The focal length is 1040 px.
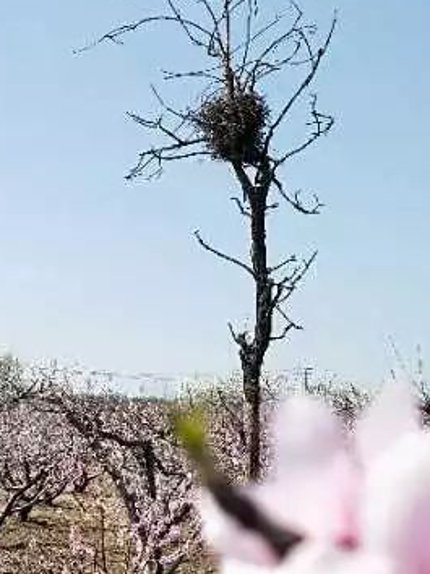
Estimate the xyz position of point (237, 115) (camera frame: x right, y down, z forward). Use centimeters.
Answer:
(20, -149, 896)

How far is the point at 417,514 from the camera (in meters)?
0.36

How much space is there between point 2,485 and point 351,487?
45.8 ft

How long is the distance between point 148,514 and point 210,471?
865 cm

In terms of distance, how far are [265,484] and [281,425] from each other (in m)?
0.02

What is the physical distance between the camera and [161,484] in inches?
424

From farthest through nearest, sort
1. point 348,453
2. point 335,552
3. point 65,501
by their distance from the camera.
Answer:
point 65,501, point 348,453, point 335,552

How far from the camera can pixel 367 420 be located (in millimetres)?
405

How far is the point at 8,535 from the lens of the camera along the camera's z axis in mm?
12403

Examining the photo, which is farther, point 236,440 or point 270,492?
point 236,440

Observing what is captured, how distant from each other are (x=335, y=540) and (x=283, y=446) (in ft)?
0.13

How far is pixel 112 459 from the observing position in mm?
10608

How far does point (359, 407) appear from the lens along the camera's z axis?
60.8ft

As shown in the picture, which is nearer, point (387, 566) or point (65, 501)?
point (387, 566)

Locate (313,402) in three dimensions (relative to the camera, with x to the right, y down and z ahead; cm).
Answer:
(4, 4, 40)

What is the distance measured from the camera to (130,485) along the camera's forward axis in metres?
9.88

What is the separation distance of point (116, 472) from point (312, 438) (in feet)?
29.7

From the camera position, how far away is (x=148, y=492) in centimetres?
1008

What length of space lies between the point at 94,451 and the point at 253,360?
5.84ft

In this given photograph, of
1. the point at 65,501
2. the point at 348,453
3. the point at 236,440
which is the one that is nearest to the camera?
the point at 348,453

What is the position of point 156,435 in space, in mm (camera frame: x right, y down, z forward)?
(-743, 1899, 13580)

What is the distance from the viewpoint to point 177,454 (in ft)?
40.0
